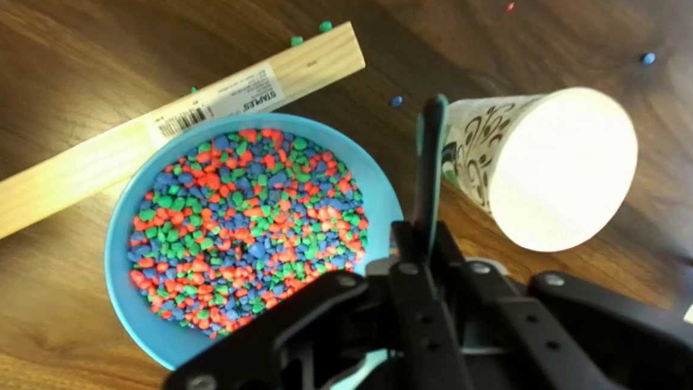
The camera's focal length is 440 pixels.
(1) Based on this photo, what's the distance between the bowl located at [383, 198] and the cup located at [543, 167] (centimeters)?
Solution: roughly 9.2 cm
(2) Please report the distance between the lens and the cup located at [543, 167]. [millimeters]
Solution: About 229 mm from the camera.
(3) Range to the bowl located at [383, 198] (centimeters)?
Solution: Its depth is about 27.5 cm.
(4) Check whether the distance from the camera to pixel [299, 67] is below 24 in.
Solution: Yes
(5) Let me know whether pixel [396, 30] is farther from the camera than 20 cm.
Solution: Yes
